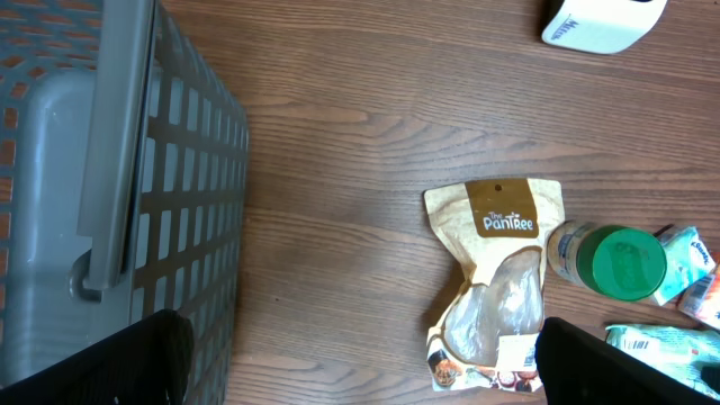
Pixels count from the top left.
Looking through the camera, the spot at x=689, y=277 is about 37.2cm away.
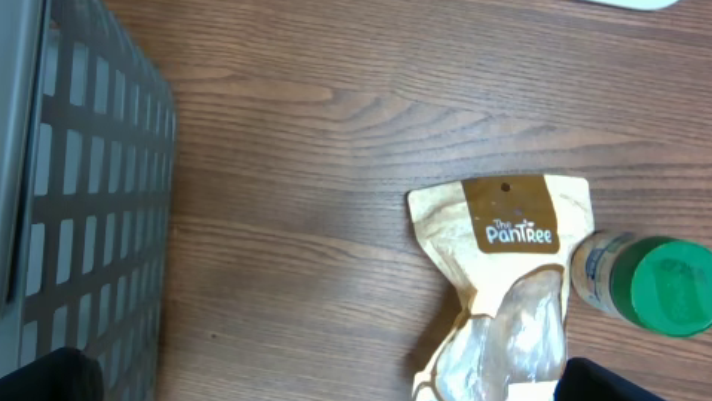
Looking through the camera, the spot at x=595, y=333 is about 41.8cm away.
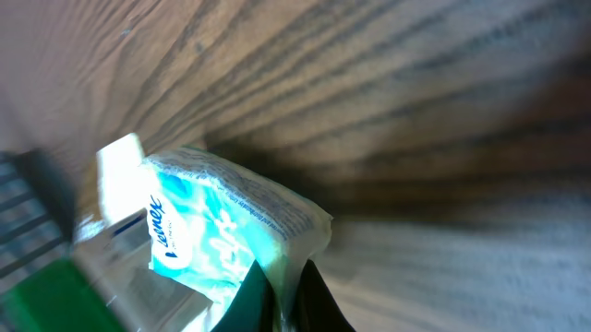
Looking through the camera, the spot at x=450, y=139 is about 6.7cm away.
